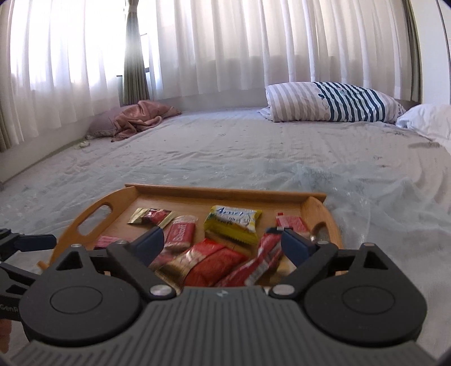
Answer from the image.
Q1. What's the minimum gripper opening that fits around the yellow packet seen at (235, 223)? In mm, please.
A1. 61 mm.

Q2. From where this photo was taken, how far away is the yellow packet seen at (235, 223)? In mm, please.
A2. 246 mm.

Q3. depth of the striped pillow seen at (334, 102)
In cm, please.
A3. 97.5 cm.

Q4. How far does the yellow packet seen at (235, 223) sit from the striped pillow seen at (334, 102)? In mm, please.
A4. 1048 mm.

